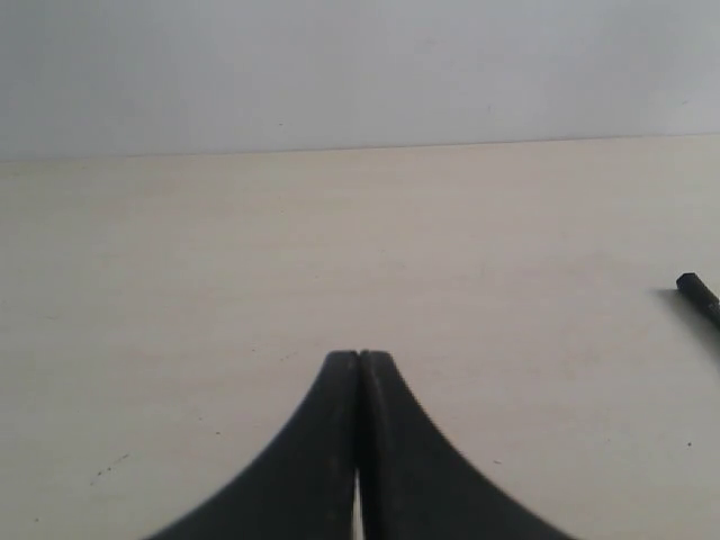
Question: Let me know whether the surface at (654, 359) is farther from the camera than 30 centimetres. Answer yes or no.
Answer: Yes.

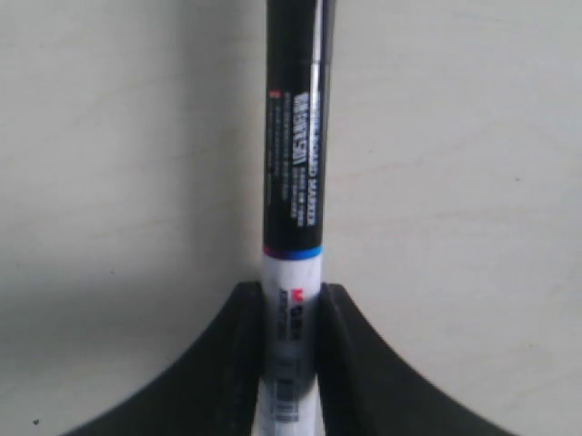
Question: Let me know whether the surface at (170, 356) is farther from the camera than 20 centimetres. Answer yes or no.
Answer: No.

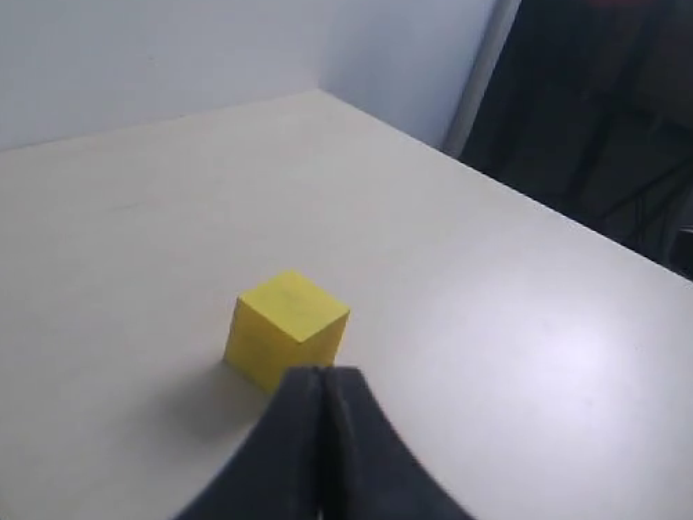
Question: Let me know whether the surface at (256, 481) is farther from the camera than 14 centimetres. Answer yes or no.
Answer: No.

